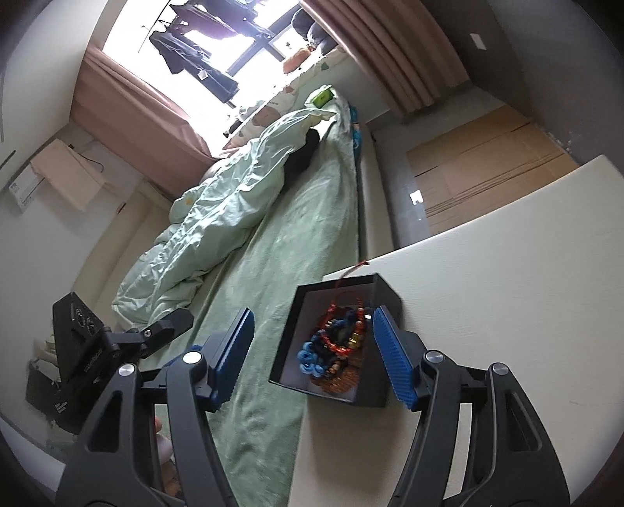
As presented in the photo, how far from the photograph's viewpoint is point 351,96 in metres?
1.32

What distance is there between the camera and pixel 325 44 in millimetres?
1117

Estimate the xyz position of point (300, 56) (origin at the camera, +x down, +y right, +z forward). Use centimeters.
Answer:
(-167.5, -11.5, 158.1)

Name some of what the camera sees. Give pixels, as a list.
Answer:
- window (218, 46)

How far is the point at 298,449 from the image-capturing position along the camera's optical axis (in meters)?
0.20

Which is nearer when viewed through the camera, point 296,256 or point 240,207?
point 296,256

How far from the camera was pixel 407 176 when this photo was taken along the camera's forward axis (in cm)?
105.2

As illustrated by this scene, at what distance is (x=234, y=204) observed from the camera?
685mm

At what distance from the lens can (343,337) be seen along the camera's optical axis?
8.49 inches

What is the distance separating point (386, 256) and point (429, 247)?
0.193 feet

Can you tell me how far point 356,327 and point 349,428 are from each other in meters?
0.11

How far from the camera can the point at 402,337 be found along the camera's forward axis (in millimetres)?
89

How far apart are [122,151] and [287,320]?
2465 mm

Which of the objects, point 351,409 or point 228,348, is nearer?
point 228,348

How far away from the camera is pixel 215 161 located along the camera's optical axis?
5.435 ft

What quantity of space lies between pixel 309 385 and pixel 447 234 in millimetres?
229

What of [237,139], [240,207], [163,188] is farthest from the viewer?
[163,188]

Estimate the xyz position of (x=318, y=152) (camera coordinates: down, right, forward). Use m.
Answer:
(-0.298, 0.013, 0.693)
